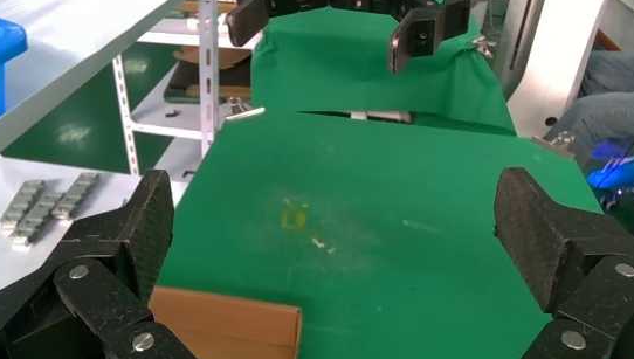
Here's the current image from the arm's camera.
Q: Distance of the cardboard box @ (x=221, y=332) from the lens?
A: 0.549 m
Q: For the log: distance between the cardboard box @ (x=221, y=332) and the spot at pixel (x=100, y=193)?
A: 0.474 m
Q: how much further back is the spot at pixel (x=294, y=165) compared to the spot at pixel (x=97, y=53)
A: 0.357 m
Q: Which is at less depth: the spot at pixel (x=103, y=298) or the spot at pixel (x=100, y=193)?
A: the spot at pixel (x=103, y=298)
Q: What is the direct line distance between the spot at pixel (x=615, y=87) and the spot at pixel (x=294, y=165)?
A: 1.819 m
Q: How far apart, point to point, are the spot at pixel (x=104, y=287) and the spot at pixel (x=97, y=53)?
A: 0.412 m
